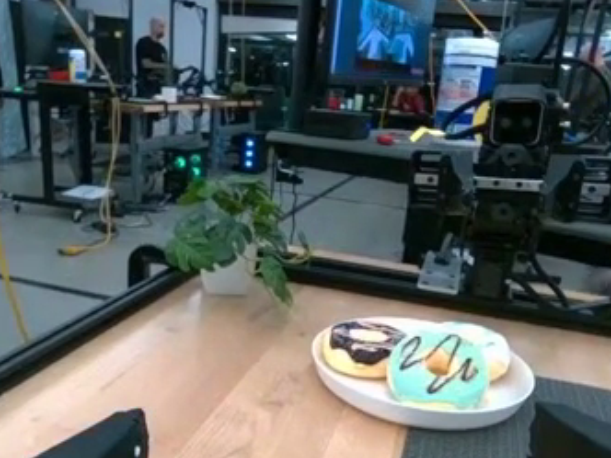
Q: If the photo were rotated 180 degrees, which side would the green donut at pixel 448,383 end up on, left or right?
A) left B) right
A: A) left
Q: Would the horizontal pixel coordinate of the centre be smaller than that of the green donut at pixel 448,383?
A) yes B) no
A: A) yes
